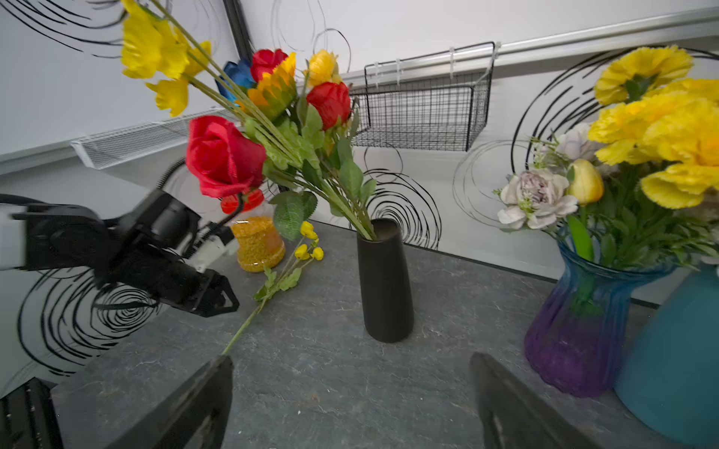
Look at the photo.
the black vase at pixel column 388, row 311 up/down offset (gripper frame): Down: 0.224 m.
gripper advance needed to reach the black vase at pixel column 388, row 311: 0.254 m.
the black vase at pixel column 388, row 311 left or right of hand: Right.
